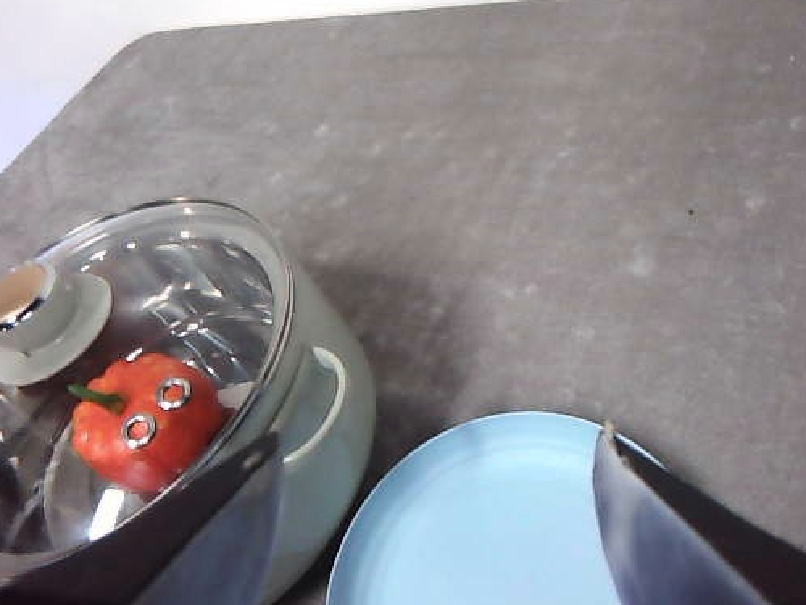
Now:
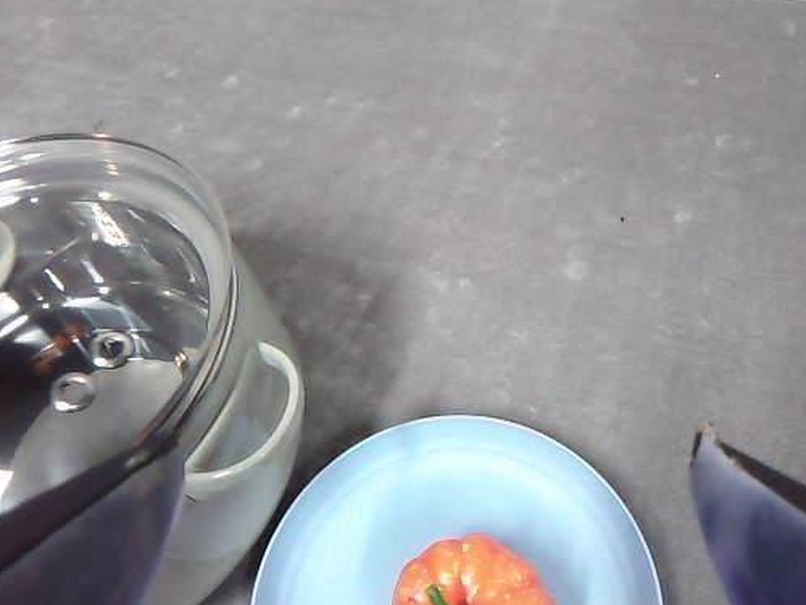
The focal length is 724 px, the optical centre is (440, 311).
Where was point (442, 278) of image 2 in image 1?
[509, 286]
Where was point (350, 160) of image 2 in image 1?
[425, 186]
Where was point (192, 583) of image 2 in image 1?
[272, 572]
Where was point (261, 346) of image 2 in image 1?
[316, 349]
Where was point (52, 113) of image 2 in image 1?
[174, 176]
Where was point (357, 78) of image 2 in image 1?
[431, 111]
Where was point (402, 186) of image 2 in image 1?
[472, 204]
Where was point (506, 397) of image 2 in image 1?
[571, 394]
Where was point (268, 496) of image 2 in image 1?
[340, 496]
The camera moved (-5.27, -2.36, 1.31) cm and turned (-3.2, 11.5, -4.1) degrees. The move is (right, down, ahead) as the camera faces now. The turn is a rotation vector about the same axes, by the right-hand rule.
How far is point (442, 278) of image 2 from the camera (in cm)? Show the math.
Match in image 1: (509, 286)
Lens distortion: small
Without the rotation = (509, 286) rotated by (3.2, -11.5, 4.1) degrees = (366, 245)
Shift in x = 366 - 442 = -76 px
Pixels from centre = 366 - 440 = -74 px
Depth = (focal length · move right - pixels from centre · move ahead) / shift = (724 · (-5.27) - (-74) · 1.31) / (-76) = (-3815.48 - (-96.94)) / (-76) = -3718.54 / (-76) = 48.9 cm
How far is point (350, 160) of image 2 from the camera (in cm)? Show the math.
Match in image 1: (425, 186)
Lens distortion: small
Without the rotation = (425, 186) rotated by (3.2, -11.5, 4.1) degrees = (287, 134)
Shift in x = 287 - 350 = -63 px
Pixels from centre = 287 - 440 = -153 px
Depth = (focal length · move right - pixels from centre · move ahead) / shift = (724 · (-5.27) - (-153) · 1.31) / (-63) = (-3815.48 - (-200.43)) / (-63) = -3615.05 / (-63) = 57.4 cm
